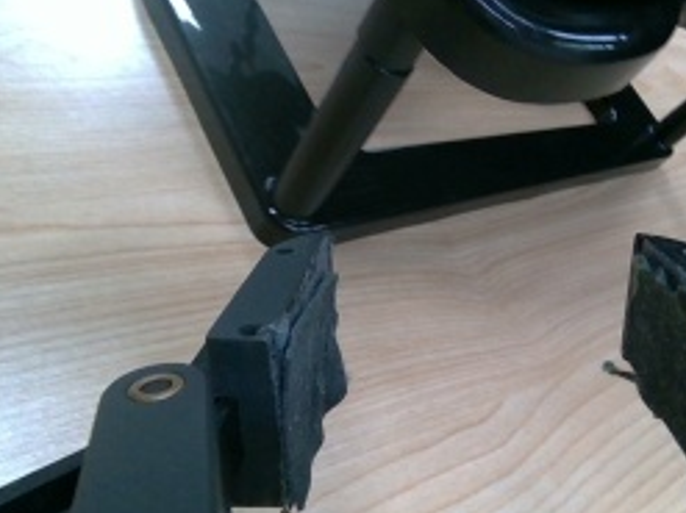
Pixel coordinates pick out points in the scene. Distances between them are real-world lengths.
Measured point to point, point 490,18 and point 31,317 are 13.0 centimeters apart.
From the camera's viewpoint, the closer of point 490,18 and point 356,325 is point 490,18.
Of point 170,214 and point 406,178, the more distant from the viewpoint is point 406,178.
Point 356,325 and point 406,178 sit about 6.4 centimeters from each other.
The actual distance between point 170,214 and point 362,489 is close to 9.9 centimeters.
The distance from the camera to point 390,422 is 18.3 centimeters.
